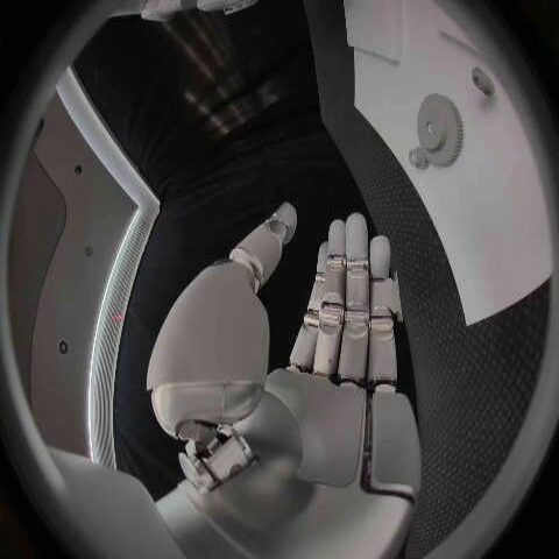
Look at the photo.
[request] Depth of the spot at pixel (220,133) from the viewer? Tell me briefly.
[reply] 1.21 meters.
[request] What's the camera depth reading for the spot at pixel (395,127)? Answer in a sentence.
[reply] The depth is 0.16 meters.
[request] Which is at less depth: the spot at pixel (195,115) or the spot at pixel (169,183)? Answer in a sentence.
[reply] The spot at pixel (195,115) sits closer.
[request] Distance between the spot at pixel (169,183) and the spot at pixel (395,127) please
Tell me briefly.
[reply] roughly 2.16 meters
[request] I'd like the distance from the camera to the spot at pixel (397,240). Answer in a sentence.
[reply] It's 0.24 meters away.
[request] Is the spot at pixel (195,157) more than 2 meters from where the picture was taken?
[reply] no
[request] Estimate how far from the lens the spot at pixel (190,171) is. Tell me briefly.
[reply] Around 1.47 meters.
